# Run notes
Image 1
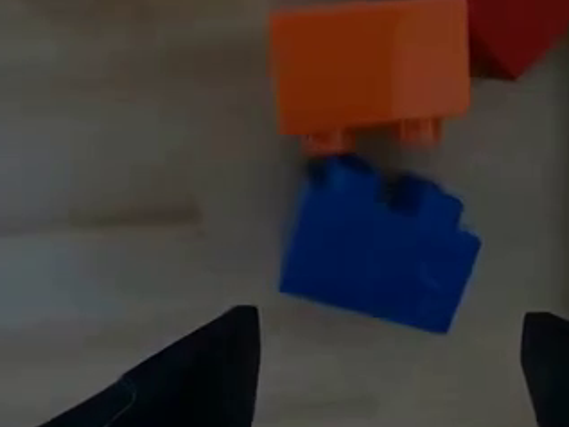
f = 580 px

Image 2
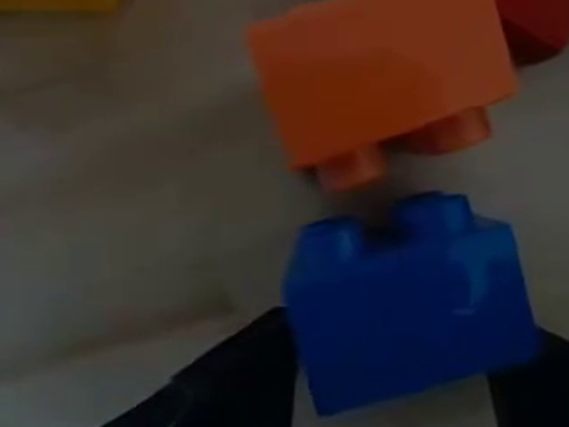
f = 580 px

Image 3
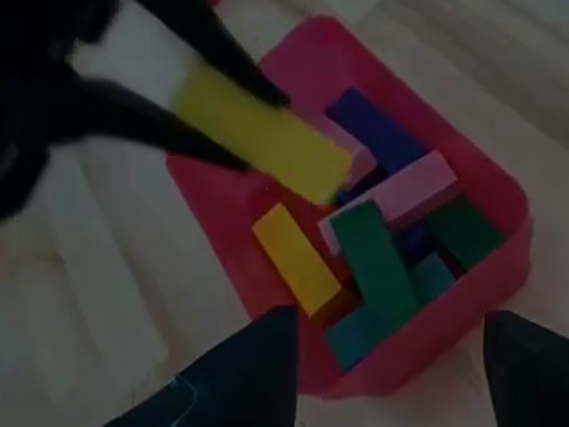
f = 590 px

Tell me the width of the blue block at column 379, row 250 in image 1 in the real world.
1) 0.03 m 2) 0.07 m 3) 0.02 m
1

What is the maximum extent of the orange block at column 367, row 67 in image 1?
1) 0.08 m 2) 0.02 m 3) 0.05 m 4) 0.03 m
4

